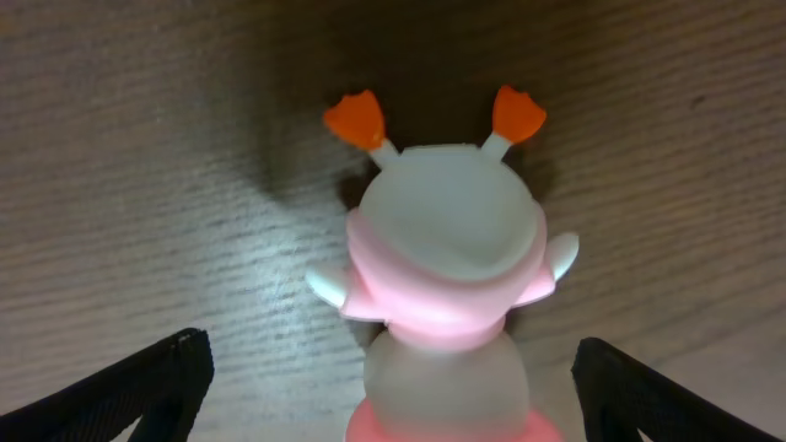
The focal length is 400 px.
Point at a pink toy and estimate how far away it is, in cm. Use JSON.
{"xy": [457, 262], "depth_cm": 9.2}
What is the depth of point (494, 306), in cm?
9.7
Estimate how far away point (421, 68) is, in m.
0.12
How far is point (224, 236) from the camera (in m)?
0.14
